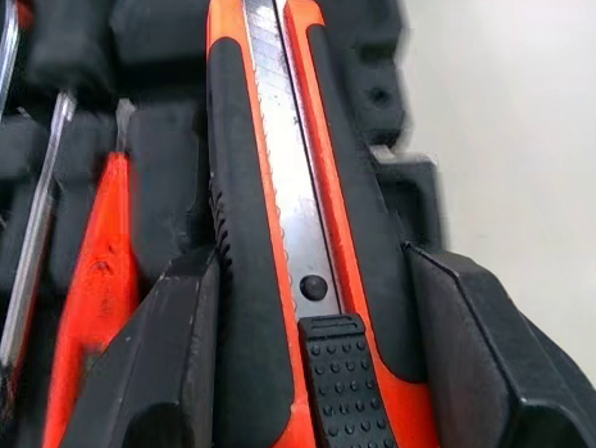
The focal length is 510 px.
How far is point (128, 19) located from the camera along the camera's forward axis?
0.485 ft

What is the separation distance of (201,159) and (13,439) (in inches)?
3.09

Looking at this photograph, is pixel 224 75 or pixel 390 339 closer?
pixel 390 339

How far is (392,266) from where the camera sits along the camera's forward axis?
91 mm

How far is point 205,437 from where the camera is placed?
0.066 m

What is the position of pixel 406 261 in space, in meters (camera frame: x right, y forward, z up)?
(0.020, 0.093, -0.007)

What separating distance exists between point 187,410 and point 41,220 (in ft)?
0.296

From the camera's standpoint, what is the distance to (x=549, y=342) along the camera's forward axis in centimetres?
6.7

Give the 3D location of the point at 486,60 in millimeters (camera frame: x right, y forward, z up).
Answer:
(56, 154, 49)

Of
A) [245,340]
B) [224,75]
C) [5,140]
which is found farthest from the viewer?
[5,140]

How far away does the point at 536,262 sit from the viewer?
0.412 ft

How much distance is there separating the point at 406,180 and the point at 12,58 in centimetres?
13.0

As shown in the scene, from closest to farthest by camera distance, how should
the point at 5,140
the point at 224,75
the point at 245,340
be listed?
the point at 245,340 < the point at 224,75 < the point at 5,140

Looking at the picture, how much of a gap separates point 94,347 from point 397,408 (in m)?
0.066

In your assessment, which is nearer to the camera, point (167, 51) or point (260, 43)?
point (260, 43)

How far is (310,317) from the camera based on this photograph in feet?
0.280

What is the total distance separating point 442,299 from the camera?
77 millimetres

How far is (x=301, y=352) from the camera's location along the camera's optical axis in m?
0.083

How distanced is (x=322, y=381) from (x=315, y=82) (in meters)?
0.070

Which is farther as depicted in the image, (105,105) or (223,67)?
(105,105)

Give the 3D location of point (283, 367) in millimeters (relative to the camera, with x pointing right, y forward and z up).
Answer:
(-2, 78, -22)

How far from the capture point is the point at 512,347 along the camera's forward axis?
63 millimetres

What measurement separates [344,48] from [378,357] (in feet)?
0.266
